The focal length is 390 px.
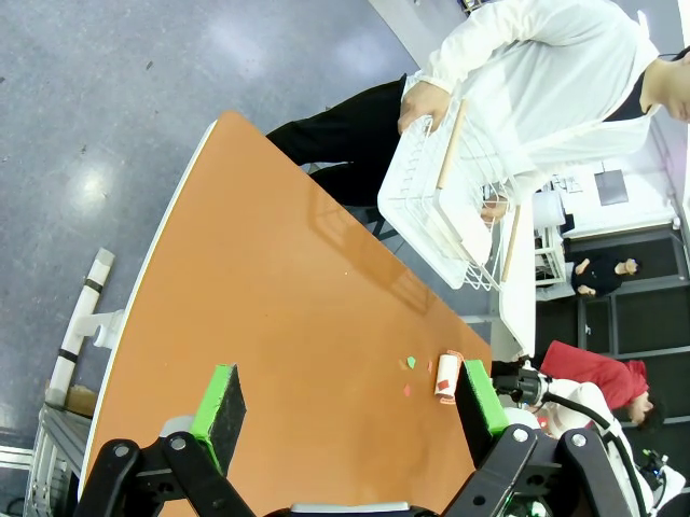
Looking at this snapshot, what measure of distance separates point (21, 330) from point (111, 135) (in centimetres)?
63.8

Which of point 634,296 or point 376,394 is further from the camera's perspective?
point 634,296

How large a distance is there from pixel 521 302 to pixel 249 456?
1.646 m

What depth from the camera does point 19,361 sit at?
0.738 metres

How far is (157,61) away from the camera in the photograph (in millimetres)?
1152

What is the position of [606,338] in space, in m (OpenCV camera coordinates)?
(2.523, 0.718, 3.136)

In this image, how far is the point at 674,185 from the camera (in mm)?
3105

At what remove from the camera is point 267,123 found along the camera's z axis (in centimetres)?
156.5

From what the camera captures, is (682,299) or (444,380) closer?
(444,380)

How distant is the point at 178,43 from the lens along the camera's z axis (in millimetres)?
1223

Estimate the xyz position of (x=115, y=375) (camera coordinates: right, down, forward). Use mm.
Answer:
(-243, 118, 355)

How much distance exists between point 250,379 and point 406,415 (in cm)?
43.5

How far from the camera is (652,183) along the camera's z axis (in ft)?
10.832

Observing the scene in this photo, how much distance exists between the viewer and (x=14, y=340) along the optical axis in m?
0.734

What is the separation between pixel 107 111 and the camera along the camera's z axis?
1.001 metres

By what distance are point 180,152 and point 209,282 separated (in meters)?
0.935

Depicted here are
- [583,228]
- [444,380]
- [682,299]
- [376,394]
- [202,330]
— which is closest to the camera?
[202,330]

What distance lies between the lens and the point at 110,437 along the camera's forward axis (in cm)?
33.4

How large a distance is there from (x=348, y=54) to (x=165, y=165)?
1.501 m

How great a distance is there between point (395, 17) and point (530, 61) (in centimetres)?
250.6

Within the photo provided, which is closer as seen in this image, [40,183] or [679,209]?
[40,183]

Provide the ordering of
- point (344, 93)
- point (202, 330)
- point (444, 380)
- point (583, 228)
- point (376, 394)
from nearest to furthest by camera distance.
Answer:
point (202, 330) < point (376, 394) < point (444, 380) < point (344, 93) < point (583, 228)

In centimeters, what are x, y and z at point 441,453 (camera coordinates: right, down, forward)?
(25.2, 49.5, 91.7)
